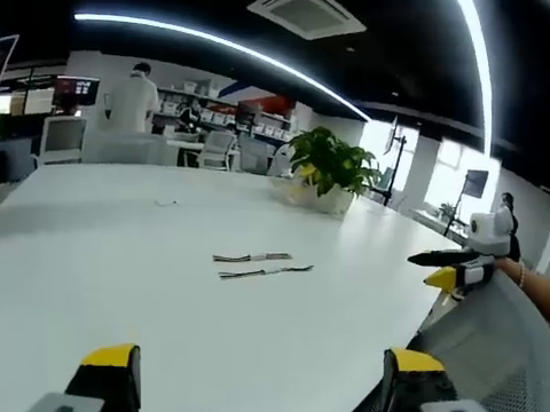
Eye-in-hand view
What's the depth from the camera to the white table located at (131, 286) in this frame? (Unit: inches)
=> 10.0 inches.
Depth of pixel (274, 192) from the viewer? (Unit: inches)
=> 42.3 inches.
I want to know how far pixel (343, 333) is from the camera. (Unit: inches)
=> 11.0 inches.
